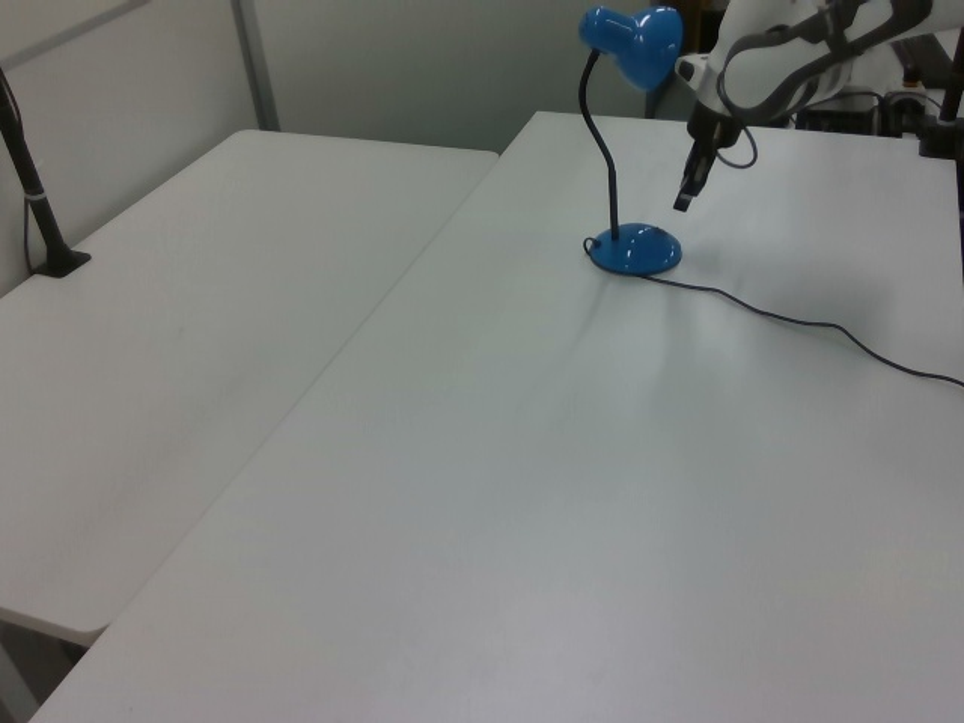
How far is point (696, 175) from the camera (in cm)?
129.3
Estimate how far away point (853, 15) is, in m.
0.99
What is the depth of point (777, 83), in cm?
106.3
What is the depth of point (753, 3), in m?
1.14
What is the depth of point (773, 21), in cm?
114.3
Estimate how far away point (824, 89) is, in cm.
112.4
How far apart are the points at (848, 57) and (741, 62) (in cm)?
12.3
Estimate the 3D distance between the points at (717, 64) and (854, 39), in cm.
23.7
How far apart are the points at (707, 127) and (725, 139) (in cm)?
3.1
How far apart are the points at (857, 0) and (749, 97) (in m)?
0.15
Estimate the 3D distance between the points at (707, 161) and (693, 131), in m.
0.05
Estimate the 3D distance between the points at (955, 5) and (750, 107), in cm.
23.3
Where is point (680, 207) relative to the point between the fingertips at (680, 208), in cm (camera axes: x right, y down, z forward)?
-0.4, 0.1, -1.7
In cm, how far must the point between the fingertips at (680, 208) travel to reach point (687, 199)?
3.1
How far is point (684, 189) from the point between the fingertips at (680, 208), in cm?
7.3
